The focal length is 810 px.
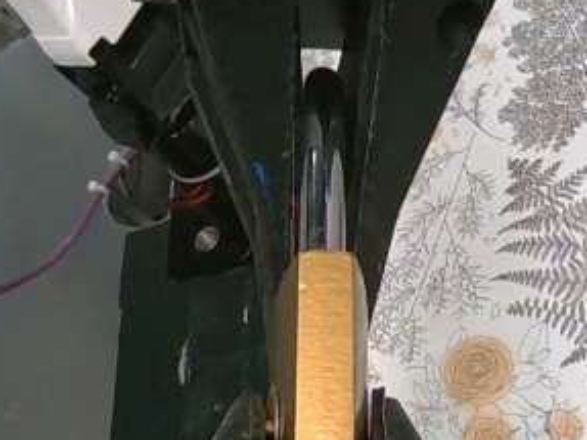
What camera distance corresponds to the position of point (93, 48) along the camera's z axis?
0.477 meters

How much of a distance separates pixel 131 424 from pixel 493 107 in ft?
1.013

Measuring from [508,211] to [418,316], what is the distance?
0.267ft

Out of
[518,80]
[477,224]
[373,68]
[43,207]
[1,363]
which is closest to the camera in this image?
[373,68]

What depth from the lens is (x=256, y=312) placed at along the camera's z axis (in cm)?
52.0

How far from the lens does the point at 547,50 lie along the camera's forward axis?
521mm

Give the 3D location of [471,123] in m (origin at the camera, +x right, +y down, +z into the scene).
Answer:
(0.114, -0.061, 0.518)

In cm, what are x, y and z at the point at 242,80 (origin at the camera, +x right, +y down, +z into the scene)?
(-0.9, -2.4, 14.2)

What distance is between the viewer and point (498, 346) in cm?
42.8

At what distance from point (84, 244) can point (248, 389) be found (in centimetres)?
21.3

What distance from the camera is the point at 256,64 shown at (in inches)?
5.55

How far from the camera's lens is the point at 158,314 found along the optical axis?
0.557 metres

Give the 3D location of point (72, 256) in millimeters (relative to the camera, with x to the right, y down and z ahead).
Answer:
(-170, 30, 631)

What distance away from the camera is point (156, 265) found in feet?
1.912

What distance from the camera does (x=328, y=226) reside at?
0.147 meters

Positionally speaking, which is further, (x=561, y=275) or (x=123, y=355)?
(x=123, y=355)

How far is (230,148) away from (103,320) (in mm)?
443

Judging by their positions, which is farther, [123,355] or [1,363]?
[1,363]

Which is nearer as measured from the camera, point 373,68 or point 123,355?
point 373,68

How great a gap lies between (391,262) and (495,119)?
114 millimetres

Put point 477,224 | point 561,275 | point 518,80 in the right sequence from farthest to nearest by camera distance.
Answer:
point 518,80
point 477,224
point 561,275

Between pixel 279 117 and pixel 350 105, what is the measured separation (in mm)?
22

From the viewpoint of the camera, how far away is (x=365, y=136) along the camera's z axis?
0.151m
